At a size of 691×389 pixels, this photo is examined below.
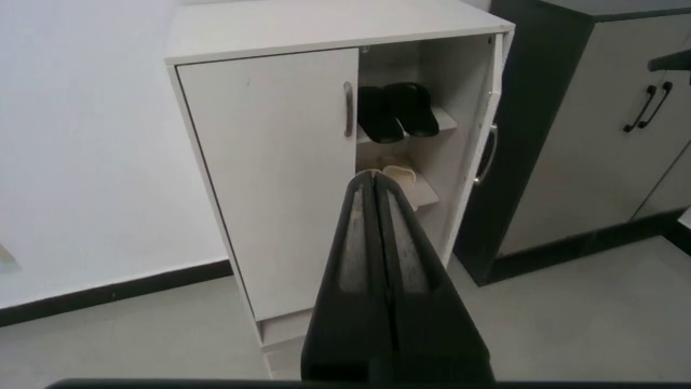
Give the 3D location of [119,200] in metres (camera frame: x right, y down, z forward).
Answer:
(-0.555, 0.004, 0.878)

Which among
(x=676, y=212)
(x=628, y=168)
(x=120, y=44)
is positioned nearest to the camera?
(x=120, y=44)

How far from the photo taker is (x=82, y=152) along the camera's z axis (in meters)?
0.780

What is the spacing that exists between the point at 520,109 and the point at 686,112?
0.493m

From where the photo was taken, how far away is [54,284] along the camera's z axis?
3.240 feet

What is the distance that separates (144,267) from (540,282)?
1.233 metres

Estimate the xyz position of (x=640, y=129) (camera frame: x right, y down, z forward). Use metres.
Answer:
(0.736, -0.171, 0.866)

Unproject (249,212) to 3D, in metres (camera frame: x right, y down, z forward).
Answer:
(-0.165, 0.024, 0.631)

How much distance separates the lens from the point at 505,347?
1.001m

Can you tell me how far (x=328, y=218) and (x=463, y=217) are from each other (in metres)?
0.557

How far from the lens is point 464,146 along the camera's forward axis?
73.3cm

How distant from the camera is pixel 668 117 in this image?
88.4cm

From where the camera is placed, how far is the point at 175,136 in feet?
2.666

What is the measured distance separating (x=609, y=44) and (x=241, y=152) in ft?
2.268

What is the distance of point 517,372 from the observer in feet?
3.114

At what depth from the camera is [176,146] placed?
0.829m

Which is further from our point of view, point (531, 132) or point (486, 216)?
point (486, 216)

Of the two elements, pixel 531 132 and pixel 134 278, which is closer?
pixel 531 132

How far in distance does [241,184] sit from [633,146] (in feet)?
3.208

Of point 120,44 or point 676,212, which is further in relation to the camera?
point 676,212

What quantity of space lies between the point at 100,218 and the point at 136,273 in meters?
0.224

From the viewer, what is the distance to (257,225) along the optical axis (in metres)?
0.659

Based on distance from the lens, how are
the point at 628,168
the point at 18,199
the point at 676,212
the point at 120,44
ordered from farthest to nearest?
the point at 676,212
the point at 628,168
the point at 18,199
the point at 120,44
